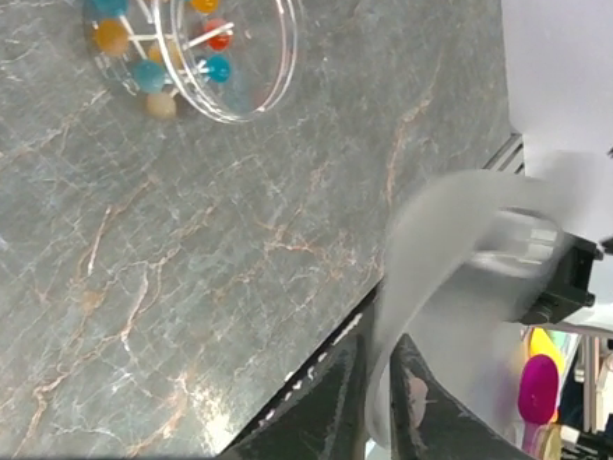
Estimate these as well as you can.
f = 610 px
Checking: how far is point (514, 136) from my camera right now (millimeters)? 811 mm.
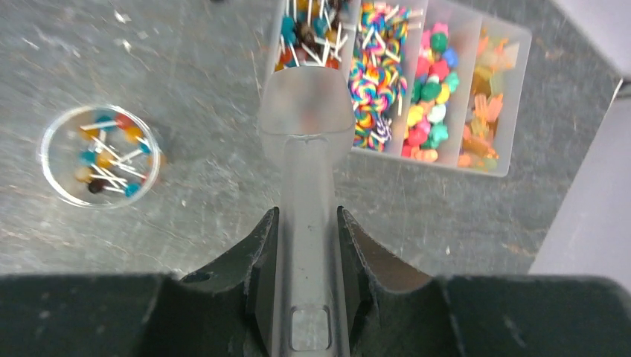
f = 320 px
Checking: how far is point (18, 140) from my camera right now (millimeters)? 281 mm.
